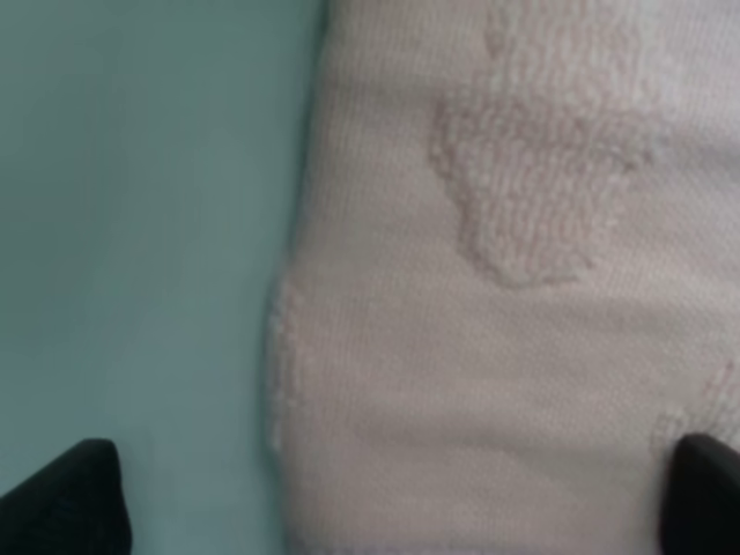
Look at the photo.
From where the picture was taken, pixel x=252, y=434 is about 12.8 centimetres away.
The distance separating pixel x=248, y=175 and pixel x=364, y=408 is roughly 4.2 centimetres.
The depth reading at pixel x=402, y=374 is 11.4 centimetres.
